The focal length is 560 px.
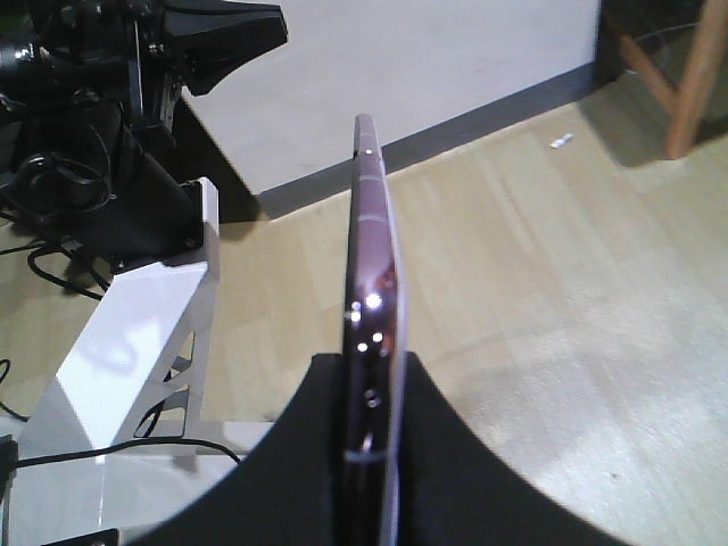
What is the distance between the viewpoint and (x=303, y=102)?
122.1cm

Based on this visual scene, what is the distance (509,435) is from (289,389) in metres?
0.473

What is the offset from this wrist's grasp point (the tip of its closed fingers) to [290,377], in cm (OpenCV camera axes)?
(-16.5, 23.3, 111.2)

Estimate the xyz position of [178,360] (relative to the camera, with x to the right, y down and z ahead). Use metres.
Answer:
(-0.188, 0.103, 0.566)

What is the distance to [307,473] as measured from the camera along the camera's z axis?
68 millimetres

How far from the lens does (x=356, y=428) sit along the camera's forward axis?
7.8 cm

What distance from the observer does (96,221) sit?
44.2cm

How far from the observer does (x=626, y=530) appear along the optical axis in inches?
37.05

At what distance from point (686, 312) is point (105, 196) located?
106.6cm

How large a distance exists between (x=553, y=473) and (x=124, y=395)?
74.0 cm

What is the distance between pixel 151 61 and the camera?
33.7 cm

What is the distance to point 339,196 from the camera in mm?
1459

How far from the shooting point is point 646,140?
1.313 meters

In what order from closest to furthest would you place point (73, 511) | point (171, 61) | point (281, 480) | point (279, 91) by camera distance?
point (281, 480)
point (171, 61)
point (73, 511)
point (279, 91)

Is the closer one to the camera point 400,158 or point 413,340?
point 413,340

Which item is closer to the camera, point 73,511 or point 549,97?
point 73,511

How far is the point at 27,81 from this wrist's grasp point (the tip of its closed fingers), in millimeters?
312

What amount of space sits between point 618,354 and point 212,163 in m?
1.180

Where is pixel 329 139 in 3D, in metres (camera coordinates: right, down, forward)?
(-0.086, -0.277, 1.321)

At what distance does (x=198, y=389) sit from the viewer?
23.17 inches

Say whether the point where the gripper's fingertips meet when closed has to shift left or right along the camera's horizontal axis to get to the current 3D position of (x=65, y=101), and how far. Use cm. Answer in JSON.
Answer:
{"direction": "left", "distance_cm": 18.2}

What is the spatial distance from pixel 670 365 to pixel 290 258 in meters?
0.848

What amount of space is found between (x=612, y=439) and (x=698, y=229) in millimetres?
484

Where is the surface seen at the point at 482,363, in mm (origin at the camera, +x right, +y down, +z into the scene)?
(237, 216, 1142)

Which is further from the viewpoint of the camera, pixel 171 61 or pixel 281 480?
pixel 171 61

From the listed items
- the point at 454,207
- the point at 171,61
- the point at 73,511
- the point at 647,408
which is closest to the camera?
the point at 171,61

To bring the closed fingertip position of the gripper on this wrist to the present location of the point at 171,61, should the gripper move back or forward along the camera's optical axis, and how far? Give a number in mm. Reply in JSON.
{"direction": "forward", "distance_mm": 232}
